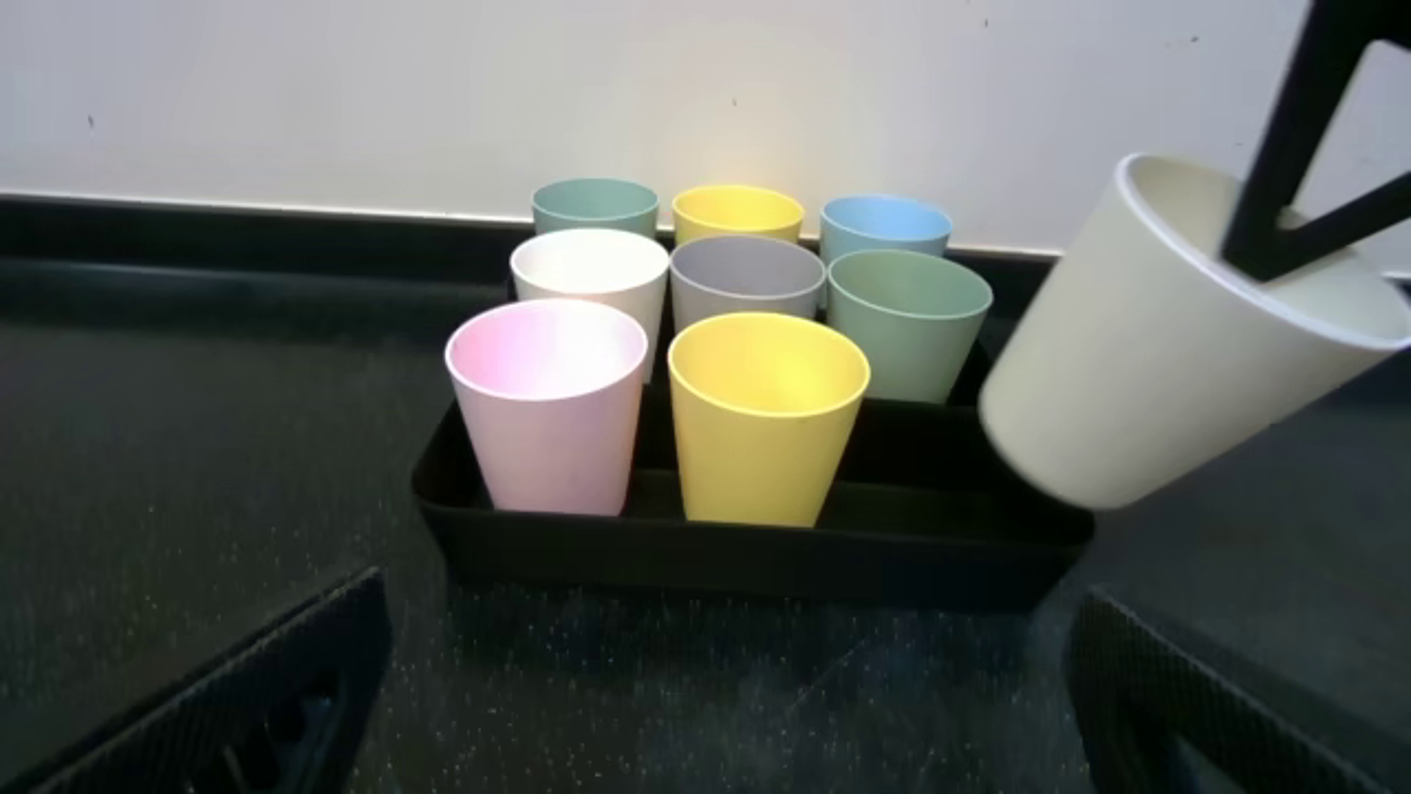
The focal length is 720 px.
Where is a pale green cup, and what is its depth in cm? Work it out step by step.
Pixel: (878, 316)
Edges: (827, 318), (976, 332)
Span in the image = √((976 - 827)² + (332 - 318)²) = 150 px
Actual span ≈ 6.8 cm
Depth = focal length × actual span / span in the image = 720 × 6.8 / 150 = 32.6 cm
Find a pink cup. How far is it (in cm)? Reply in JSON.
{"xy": [545, 356], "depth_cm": 29.3}
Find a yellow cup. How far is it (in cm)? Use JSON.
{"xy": [772, 373], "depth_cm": 30.8}
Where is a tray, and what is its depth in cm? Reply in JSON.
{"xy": [889, 559], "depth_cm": 26.0}
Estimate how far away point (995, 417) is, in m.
0.23
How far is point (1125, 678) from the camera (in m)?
0.08
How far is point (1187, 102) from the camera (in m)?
0.42
